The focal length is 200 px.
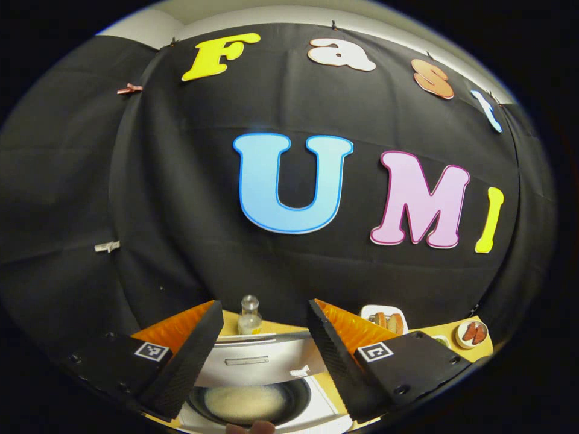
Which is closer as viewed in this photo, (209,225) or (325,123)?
(325,123)

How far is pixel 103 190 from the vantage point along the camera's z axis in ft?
1.472

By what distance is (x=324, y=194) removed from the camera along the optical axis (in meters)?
0.506

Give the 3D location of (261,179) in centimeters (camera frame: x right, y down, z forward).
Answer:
(-7.4, -11.6, 50.8)

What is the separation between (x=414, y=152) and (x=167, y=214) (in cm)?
80.5

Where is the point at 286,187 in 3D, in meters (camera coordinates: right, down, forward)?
(-0.006, -0.089, 0.510)

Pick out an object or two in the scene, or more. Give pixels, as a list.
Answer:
- glass bottle [249, 316]
- dark inner pot [298, 391]
- white rice cooker [261, 415]

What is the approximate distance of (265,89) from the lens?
0.454 meters

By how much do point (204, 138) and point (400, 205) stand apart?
612mm

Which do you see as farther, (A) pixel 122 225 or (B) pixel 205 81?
(A) pixel 122 225

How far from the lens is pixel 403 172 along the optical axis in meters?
0.470

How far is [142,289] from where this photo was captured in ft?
1.900

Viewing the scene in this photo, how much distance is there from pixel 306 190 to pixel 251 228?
193 millimetres

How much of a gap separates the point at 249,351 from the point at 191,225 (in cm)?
44.4

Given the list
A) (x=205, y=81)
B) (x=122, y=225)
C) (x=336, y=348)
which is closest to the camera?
(x=336, y=348)

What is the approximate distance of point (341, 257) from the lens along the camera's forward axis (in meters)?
0.535

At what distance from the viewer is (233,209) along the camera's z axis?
528mm

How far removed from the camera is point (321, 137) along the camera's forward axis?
1.563 ft
